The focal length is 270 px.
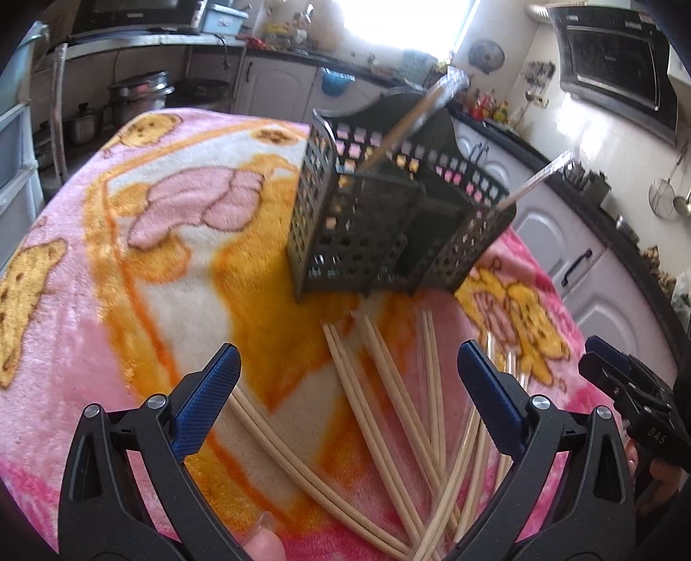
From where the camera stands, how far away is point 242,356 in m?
0.155

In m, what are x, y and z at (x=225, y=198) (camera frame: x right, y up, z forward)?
(-0.129, 0.083, 0.259)

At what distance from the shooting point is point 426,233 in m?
0.197

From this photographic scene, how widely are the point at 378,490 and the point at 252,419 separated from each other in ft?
0.280

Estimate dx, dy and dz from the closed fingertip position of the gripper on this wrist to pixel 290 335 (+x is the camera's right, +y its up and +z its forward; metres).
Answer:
(-0.037, -0.006, 0.046)

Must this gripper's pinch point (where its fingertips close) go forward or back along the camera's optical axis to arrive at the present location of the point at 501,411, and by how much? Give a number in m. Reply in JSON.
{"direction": "back", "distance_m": 0.063}

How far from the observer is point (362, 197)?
151 mm

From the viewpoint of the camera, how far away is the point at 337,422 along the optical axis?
144 mm

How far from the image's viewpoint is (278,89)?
117.6 centimetres

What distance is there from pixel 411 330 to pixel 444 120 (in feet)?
0.608

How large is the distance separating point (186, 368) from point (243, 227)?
144 mm

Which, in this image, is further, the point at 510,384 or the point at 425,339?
the point at 425,339

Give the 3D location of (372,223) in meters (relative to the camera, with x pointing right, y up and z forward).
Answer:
(0.017, 0.033, 0.169)

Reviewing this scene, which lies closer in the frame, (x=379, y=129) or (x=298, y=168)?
(x=379, y=129)

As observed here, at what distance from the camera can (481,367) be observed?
3.35 inches

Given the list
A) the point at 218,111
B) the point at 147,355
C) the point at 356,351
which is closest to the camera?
the point at 147,355

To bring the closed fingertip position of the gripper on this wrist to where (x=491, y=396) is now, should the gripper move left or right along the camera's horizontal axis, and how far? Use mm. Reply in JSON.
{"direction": "right", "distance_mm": 51}

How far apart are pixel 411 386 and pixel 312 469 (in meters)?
0.093

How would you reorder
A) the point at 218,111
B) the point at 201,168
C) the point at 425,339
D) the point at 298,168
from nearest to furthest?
the point at 425,339 < the point at 201,168 < the point at 298,168 < the point at 218,111

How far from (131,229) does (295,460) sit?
0.770 feet

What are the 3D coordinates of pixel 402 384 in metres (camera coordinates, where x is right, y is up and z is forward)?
(0.039, -0.076, 0.170)

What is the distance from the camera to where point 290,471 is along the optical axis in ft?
0.371

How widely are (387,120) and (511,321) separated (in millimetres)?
257

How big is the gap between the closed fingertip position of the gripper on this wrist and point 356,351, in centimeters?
5.7

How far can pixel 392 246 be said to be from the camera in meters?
0.188

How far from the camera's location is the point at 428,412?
0.164 metres

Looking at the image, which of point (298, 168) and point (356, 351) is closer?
point (356, 351)
